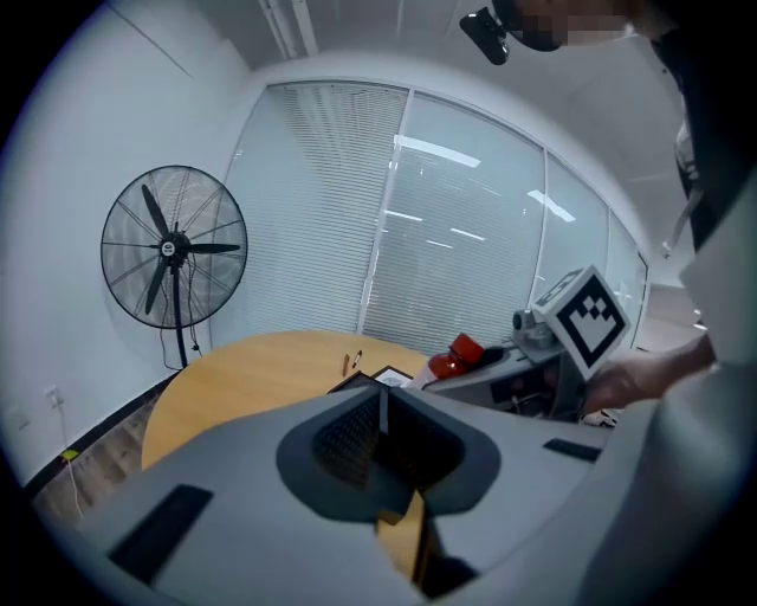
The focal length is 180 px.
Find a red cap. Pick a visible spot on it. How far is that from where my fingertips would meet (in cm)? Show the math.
Where the fingertips would meet: pixel (393, 384), depth ≈ 11.0 cm
Red cap: pixel (464, 346), depth ≈ 16.1 cm
Forward = object depth − fingertip depth = 16.1 − 11.0 = 5.1 cm
Right of the fingertips ≈ 7.2 cm
Down from the fingertips ≈ -1.1 cm
Distance = √(forward² + right² + down²) = √(5.1² + 7.2² + (-1.1)²) = 8.9 cm
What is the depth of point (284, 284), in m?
0.974
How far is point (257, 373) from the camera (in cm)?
44.2
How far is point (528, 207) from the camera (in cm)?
94.7
